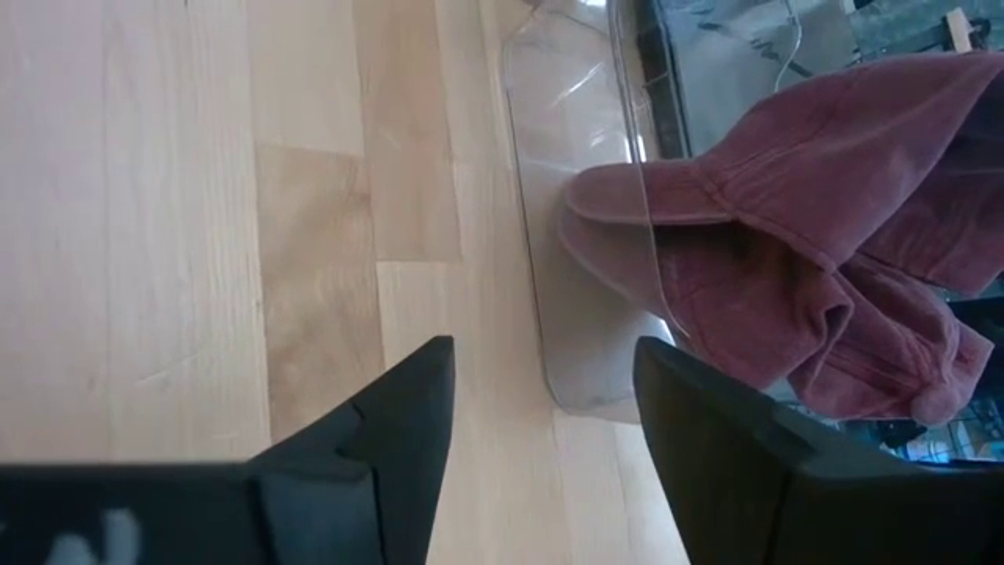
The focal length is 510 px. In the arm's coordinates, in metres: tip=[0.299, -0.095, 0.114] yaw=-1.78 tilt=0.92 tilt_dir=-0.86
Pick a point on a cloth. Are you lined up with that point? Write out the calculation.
Cloth: at (835, 211)
Spot straight below the gripper: (324, 410)
Offset right in the picture ≈ 0.095 m
Offset up in the picture ≈ 0.055 m
Picture right, in the arm's axes = (cos(yaw), sin(yaw)) = (cos(-1.78), sin(-1.78)) = (-0.208, -0.978)
Picture up, in the arm's axes = (-sin(yaw), cos(yaw)) = (0.978, -0.208)
Move = offset right × picture right + offset up × picture up = 0.095 × (-0.208, -0.978) + 0.055 × (0.978, -0.208) = (0.034, -0.104) m
Goal = tip + move = (0.299, -0.095) + (0.034, -0.104) = (0.333, -0.199) m
Distance to move = √(0.034² + (-0.104)²) = 0.109 m
Lined up (within 0.02 m)? 0.109 ≥ 0.02, so no
